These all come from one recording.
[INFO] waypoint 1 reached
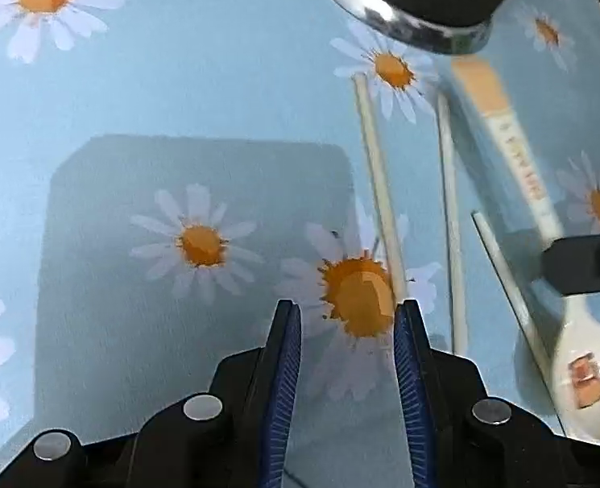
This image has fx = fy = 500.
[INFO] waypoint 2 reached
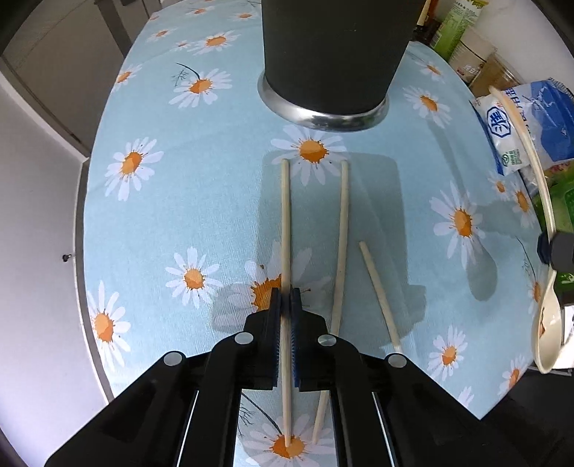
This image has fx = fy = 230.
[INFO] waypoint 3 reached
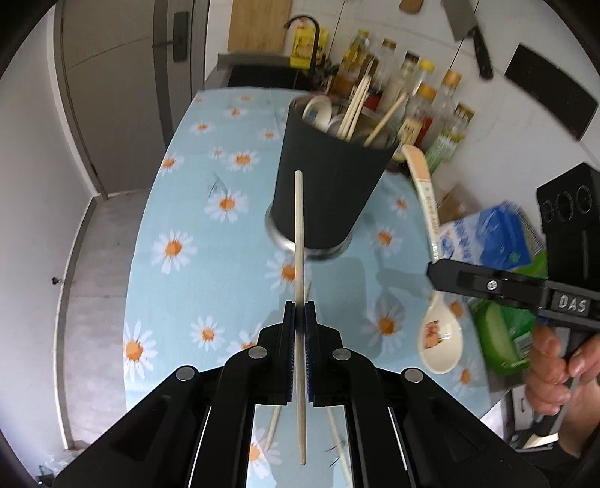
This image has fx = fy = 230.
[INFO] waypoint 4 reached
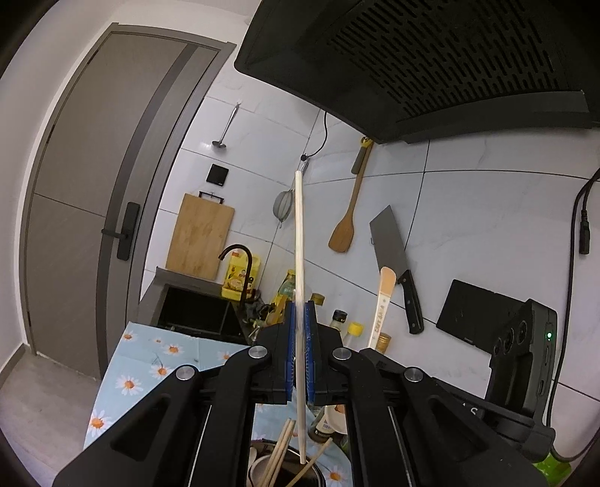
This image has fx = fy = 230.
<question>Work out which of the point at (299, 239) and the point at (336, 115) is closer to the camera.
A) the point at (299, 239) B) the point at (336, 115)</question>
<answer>A</answer>
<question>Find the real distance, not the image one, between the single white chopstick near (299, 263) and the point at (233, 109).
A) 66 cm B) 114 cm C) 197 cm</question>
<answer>B</answer>
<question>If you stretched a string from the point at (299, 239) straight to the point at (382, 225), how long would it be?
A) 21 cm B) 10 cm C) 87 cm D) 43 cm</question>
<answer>D</answer>
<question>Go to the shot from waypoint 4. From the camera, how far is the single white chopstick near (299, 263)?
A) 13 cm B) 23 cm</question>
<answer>A</answer>
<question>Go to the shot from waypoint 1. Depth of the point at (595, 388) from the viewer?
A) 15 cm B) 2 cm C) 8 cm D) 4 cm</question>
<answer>A</answer>
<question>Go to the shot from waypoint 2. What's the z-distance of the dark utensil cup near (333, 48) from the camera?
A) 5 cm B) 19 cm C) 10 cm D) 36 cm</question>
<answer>C</answer>
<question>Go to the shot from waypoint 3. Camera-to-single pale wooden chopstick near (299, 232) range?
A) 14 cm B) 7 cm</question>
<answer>A</answer>
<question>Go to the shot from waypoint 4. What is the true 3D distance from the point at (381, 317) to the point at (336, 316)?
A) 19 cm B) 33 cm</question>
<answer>B</answer>
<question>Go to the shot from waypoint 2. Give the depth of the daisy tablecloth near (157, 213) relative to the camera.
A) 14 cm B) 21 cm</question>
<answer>A</answer>
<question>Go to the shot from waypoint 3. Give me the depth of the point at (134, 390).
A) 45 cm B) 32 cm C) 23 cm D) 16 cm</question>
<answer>D</answer>
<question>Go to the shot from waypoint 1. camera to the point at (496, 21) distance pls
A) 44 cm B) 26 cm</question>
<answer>B</answer>
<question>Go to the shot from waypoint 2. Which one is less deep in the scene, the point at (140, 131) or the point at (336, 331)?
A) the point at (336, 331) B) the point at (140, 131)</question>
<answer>A</answer>
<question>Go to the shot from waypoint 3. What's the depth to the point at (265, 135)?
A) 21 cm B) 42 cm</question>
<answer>B</answer>
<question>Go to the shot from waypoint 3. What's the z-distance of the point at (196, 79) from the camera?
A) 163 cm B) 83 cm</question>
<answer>B</answer>
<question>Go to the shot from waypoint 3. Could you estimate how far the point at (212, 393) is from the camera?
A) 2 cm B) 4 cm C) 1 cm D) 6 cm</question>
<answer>D</answer>
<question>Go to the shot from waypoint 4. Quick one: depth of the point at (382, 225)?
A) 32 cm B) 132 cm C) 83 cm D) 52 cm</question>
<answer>D</answer>
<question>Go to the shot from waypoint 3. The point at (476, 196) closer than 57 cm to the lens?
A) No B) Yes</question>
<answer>B</answer>
